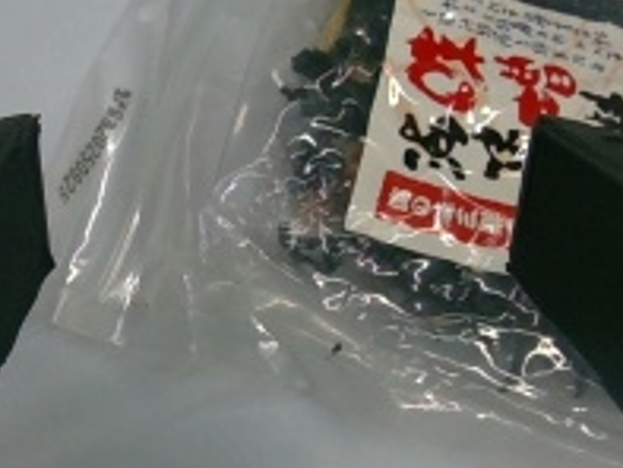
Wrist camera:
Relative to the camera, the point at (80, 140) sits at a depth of 17 cm.
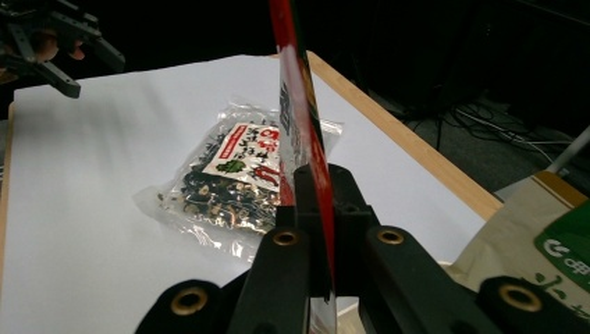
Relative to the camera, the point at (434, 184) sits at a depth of 43 cm.
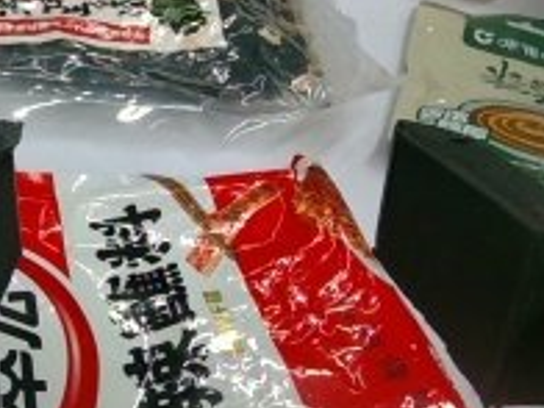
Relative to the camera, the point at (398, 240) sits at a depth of 11 cm.
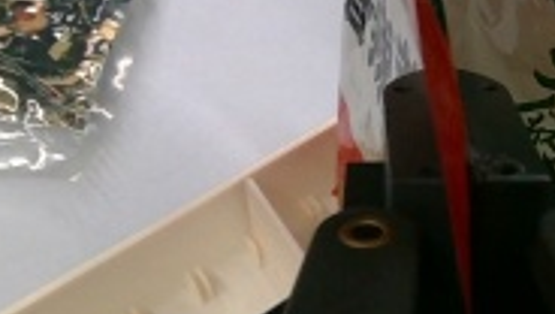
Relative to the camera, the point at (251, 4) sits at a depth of 35 cm.
